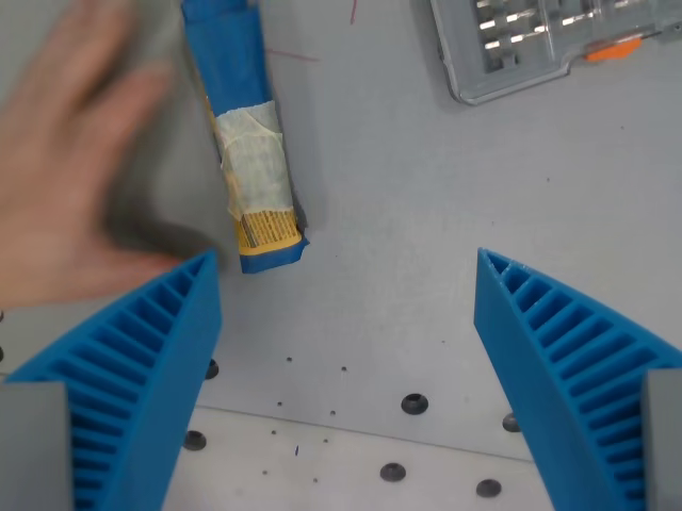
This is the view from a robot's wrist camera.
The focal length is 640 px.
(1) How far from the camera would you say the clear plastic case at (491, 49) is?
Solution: The camera sees the clear plastic case at (491, 49) at a depth of 12.6 in.
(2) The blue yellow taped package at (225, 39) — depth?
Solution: Measured from the camera, the blue yellow taped package at (225, 39) is 11.8 in away.
